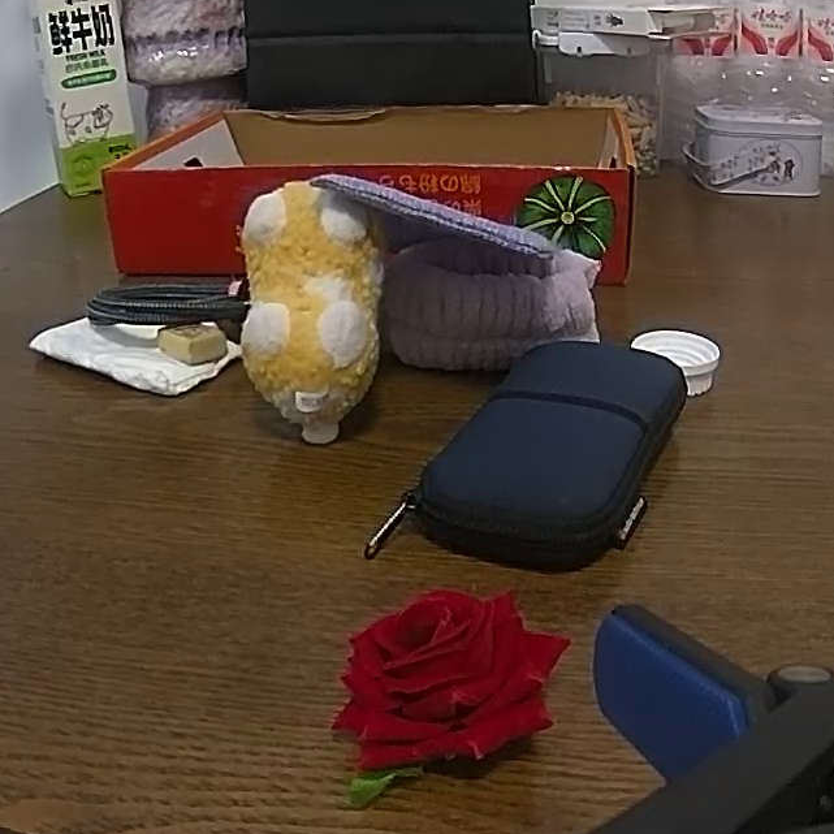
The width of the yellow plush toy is 5 centimetres.
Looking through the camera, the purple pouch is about 42 centimetres away.
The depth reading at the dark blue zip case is 33 centimetres.
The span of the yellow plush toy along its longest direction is 11 centimetres.
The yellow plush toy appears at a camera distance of 38 centimetres.
